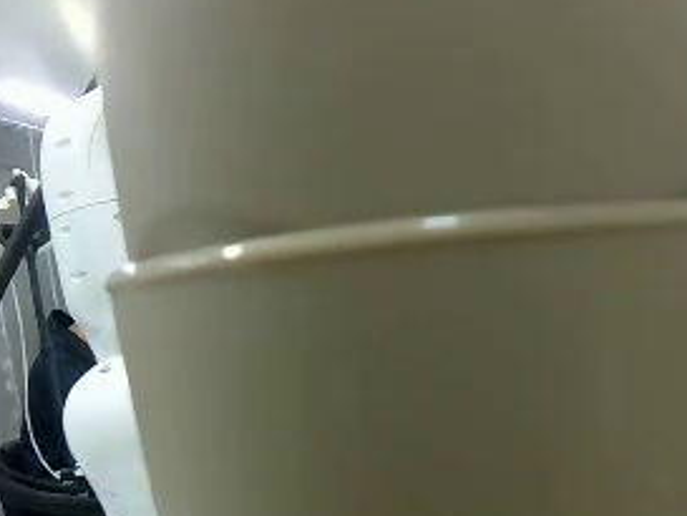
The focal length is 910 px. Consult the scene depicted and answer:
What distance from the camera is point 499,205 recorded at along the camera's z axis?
6.7 centimetres

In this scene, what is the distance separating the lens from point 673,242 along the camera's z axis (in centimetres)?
6.6

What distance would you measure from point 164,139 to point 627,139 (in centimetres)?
3.9

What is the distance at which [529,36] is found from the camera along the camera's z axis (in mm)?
67

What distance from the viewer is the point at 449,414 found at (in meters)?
0.07

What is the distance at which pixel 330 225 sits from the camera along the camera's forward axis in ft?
0.23

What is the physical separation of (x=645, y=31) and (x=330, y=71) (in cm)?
2.5

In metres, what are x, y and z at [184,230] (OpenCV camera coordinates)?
(-0.014, -0.003, 0.077)

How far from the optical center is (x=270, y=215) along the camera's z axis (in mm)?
71

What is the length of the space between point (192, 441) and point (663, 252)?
0.139 ft

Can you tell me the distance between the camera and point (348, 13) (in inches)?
2.68

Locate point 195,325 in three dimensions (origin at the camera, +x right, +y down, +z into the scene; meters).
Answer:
(-0.012, 0.005, 0.074)

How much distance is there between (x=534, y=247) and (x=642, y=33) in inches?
0.81

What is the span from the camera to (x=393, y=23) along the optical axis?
0.221 feet

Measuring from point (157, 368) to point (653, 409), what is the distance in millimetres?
43

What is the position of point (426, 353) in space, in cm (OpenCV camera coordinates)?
(0.6, 0.7, 6.5)

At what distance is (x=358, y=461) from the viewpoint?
0.221 ft

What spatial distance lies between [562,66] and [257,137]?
0.02m
